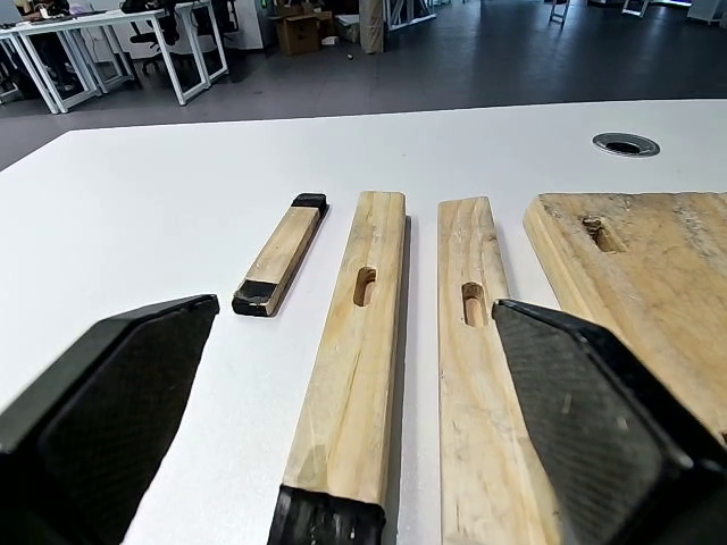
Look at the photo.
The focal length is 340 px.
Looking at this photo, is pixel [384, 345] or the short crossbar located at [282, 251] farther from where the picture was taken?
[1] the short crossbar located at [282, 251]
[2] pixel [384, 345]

[1] the short crossbar located at [282, 251]

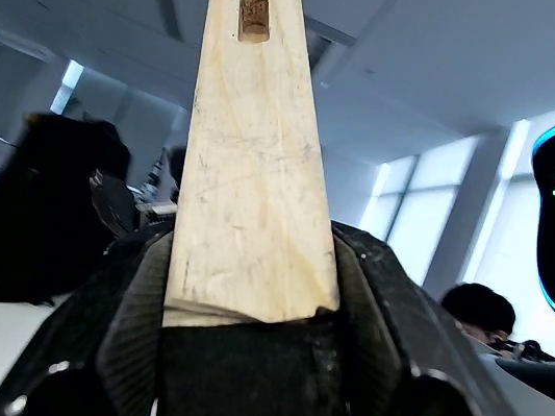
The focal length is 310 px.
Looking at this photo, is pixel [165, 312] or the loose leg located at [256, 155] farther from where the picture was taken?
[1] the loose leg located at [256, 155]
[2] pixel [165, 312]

[1] the loose leg located at [256, 155]

